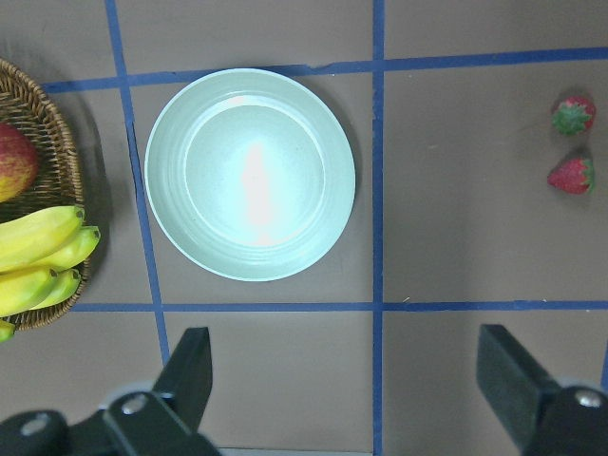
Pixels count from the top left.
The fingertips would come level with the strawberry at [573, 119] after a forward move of 0.237 metres.
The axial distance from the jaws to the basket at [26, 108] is 0.286 metres.
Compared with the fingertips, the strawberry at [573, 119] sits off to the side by 0.202 metres right.
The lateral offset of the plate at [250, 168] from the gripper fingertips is 0.077 metres left.
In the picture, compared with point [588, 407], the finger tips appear higher.
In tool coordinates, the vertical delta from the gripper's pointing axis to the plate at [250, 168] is 0.038 metres up.
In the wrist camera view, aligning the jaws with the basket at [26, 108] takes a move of 0.293 metres left and 0.095 metres up.
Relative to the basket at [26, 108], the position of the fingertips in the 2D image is lower.
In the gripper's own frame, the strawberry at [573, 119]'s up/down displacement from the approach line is 0.083 metres up.
